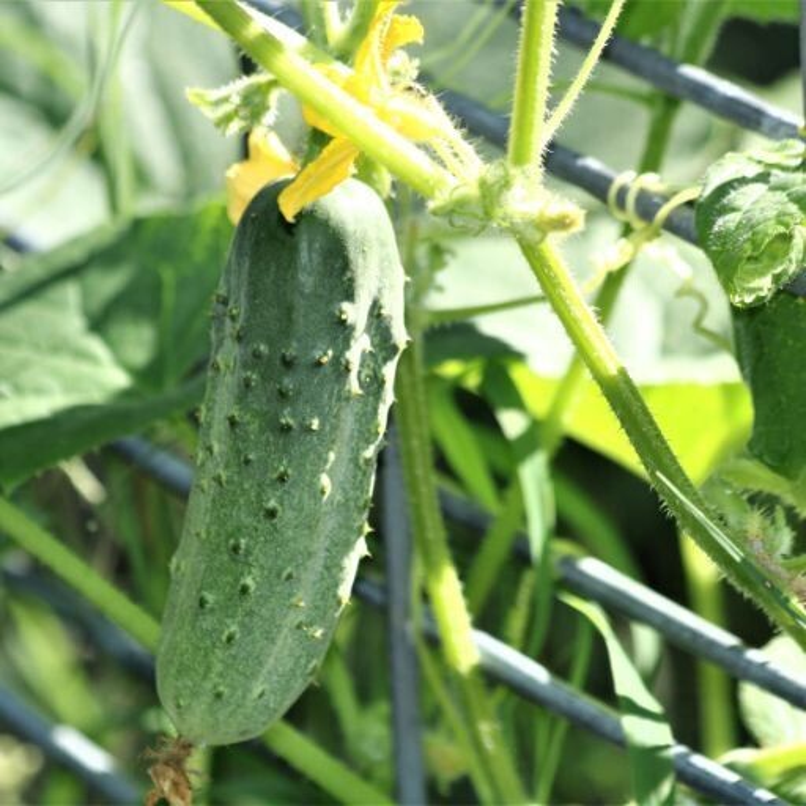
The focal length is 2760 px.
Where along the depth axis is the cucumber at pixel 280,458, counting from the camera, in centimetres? 52.8 cm.
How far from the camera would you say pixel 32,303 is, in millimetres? 700 mm.
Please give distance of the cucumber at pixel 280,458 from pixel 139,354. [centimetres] 17.5 cm.
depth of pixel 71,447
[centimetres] 63.6 cm.
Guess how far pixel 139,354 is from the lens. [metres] 0.695 m.
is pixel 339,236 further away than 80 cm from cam No.
